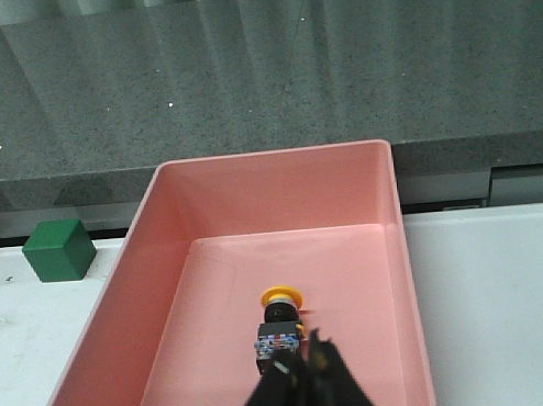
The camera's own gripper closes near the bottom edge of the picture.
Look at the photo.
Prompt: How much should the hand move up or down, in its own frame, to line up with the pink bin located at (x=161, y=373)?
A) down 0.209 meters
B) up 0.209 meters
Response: A)

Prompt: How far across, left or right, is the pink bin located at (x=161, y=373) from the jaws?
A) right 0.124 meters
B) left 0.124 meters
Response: B)

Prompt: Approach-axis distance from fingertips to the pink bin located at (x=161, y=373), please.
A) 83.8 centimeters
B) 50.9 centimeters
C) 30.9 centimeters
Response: C)

